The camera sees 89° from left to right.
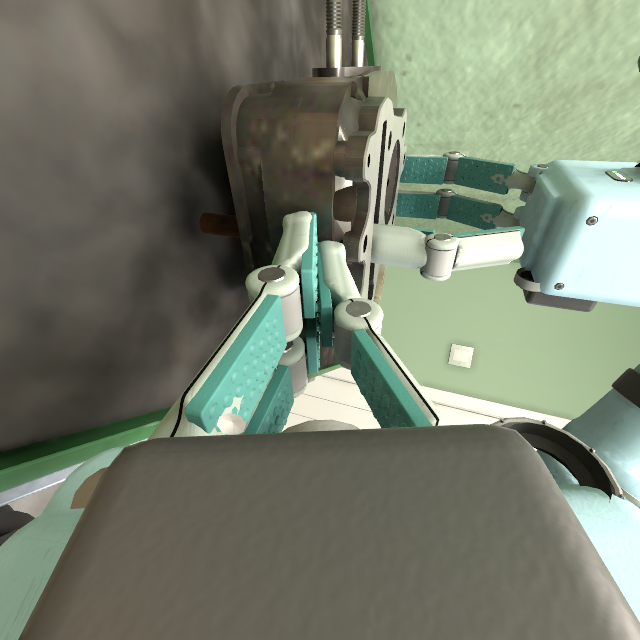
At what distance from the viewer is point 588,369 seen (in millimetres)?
1176

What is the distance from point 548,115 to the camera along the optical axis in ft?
1.643

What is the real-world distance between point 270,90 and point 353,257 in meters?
0.085

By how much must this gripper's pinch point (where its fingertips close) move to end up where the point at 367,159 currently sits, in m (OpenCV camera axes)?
(0.019, -0.042, -0.013)

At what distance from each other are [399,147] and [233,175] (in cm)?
11.2

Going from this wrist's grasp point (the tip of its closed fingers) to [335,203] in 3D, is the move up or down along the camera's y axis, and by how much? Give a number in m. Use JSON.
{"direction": "up", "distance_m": 0.035}

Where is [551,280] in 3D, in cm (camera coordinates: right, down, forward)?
(11.8, -2.0, 16.4)

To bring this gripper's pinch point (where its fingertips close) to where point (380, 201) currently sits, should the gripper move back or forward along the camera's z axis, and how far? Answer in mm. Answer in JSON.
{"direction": "forward", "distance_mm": 32}

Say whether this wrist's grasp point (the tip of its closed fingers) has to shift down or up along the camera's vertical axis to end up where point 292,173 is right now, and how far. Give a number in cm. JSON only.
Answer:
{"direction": "up", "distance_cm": 4.1}

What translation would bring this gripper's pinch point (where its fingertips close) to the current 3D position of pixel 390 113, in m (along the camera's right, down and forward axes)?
(0.033, -0.076, 0.013)

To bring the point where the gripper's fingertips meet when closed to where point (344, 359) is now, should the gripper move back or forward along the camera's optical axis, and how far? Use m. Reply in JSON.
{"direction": "back", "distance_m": 0.030}

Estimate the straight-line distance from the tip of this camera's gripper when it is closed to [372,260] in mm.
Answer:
49

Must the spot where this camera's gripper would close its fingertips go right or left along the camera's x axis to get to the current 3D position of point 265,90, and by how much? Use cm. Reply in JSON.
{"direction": "left", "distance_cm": 2.3}

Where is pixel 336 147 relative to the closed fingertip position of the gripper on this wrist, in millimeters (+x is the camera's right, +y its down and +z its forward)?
(7, -47, -13)

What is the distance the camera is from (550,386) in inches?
47.39

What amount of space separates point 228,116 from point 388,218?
119 mm

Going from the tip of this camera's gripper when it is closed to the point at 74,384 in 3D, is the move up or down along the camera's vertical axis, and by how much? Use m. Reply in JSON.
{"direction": "down", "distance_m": 0.043}

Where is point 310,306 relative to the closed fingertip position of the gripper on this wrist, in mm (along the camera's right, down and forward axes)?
(-2, 13, -31)

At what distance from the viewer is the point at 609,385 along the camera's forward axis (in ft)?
3.793

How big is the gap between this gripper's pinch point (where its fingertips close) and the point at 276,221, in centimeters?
3.3
